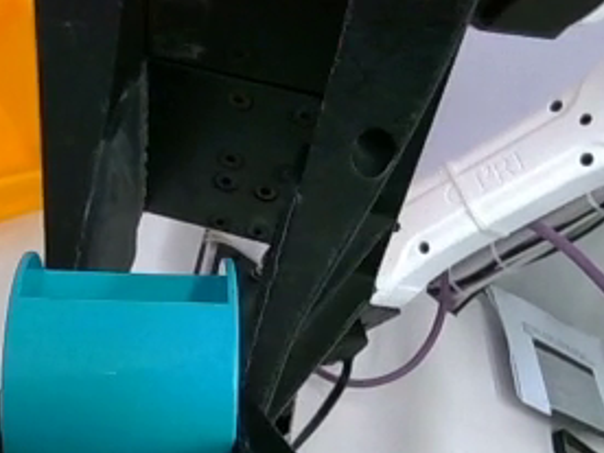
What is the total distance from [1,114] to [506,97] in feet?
1.513

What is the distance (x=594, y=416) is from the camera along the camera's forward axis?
3.358 feet

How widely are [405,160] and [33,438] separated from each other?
9.1cm

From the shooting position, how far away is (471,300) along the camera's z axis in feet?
3.314

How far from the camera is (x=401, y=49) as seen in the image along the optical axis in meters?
0.148

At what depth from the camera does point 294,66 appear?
176 mm

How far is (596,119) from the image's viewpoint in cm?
49.7

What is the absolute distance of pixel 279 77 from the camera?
0.178 metres

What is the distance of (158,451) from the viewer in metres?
0.111

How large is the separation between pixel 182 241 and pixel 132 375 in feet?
1.939

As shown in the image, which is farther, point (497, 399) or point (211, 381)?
point (497, 399)

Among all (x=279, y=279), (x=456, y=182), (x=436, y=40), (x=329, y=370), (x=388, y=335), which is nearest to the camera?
(x=436, y=40)

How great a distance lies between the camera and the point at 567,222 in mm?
848

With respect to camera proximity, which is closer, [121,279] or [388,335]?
[121,279]

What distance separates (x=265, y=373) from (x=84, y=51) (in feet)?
0.236

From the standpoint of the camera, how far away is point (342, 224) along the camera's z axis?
16.3 centimetres

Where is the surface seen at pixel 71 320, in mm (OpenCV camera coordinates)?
(-31, 13, 112)

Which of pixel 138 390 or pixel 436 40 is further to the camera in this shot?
pixel 436 40

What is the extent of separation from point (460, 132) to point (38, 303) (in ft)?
2.535

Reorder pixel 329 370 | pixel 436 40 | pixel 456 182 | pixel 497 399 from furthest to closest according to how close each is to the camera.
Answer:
pixel 497 399 > pixel 329 370 > pixel 456 182 > pixel 436 40

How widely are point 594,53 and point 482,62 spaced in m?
0.092

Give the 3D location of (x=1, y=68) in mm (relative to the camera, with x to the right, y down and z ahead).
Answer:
(-217, -115, 606)

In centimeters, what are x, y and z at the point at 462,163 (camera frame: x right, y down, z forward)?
(9.3, -3.6, 53.2)
